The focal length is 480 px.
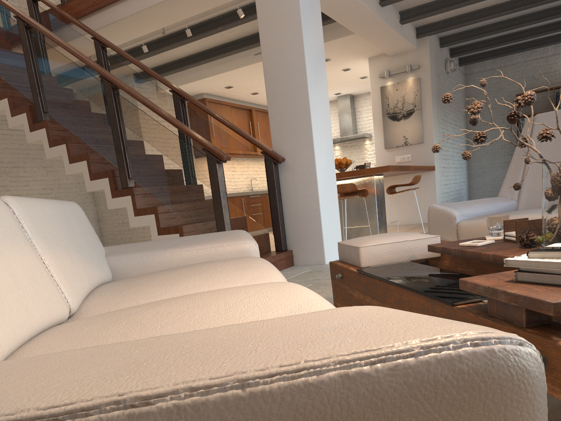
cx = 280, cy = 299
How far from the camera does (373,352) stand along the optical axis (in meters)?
0.37

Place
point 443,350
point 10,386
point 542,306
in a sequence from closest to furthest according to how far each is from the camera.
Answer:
point 443,350 < point 10,386 < point 542,306

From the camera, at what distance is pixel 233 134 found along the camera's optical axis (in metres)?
9.85

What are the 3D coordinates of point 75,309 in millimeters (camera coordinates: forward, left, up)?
(1450, 623, -32)

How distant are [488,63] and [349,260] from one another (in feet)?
32.4

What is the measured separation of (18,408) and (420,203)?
837cm

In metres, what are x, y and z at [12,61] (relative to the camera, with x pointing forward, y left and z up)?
(4.76, 2.67, 2.38)

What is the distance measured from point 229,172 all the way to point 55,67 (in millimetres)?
1865

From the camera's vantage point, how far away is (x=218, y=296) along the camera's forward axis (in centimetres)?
114

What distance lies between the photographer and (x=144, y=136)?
13.6 feet

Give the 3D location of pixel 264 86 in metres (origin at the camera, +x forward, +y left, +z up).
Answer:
(9.12, 0.31, 4.06)

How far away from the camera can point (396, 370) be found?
359 millimetres

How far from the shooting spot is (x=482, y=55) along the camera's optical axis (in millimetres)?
9453

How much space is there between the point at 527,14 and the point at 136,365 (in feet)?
30.3

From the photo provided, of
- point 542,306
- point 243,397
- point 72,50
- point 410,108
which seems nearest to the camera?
point 243,397

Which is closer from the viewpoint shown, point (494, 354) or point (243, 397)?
point (243, 397)

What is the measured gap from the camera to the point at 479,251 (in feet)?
5.59

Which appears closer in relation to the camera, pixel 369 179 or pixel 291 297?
pixel 291 297

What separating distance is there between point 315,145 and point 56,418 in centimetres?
441

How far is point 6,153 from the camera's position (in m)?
7.80

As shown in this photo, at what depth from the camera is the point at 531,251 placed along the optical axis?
1.12 metres

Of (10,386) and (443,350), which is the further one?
(10,386)

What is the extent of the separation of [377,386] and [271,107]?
15.1ft
